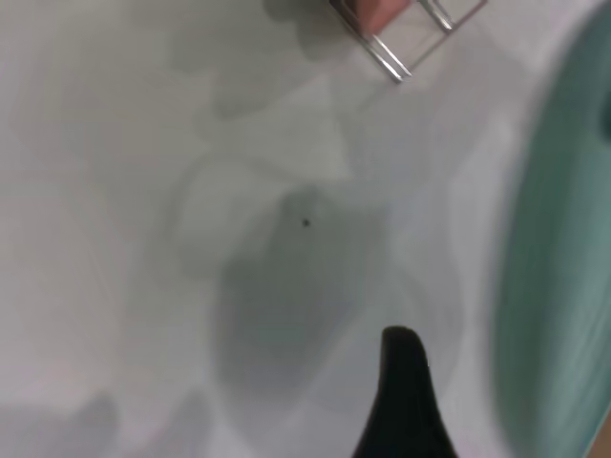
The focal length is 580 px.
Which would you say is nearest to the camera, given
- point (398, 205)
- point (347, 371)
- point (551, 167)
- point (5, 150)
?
point (5, 150)

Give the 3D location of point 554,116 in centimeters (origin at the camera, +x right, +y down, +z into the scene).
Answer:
(22.2, -11.0, 54.2)

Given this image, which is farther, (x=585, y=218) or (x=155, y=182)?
(x=585, y=218)

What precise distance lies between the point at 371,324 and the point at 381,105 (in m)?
0.169

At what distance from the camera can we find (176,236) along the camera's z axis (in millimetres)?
337

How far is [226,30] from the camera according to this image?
0.396 m

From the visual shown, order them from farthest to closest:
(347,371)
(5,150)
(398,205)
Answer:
1. (398,205)
2. (347,371)
3. (5,150)

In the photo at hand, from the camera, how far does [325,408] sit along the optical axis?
1.151ft

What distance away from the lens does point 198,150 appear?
0.359m

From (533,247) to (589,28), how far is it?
28.6 centimetres

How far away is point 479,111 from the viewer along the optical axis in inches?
19.49

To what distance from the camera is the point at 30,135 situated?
1.033ft

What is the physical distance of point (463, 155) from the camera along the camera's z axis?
18.52 inches

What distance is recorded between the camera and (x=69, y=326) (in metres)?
0.297

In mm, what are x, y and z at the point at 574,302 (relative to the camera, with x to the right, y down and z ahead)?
(214, 55, 481)

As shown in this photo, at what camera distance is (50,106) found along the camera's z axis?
0.325 metres

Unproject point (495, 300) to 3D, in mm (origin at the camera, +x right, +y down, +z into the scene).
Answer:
(138, 48, 442)

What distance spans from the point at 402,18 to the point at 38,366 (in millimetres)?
372

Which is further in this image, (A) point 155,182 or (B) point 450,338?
(B) point 450,338

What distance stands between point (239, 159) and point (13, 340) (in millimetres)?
163

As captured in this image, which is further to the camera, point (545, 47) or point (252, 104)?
point (545, 47)

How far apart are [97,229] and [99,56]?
107 millimetres

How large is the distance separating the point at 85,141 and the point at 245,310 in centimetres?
13.1
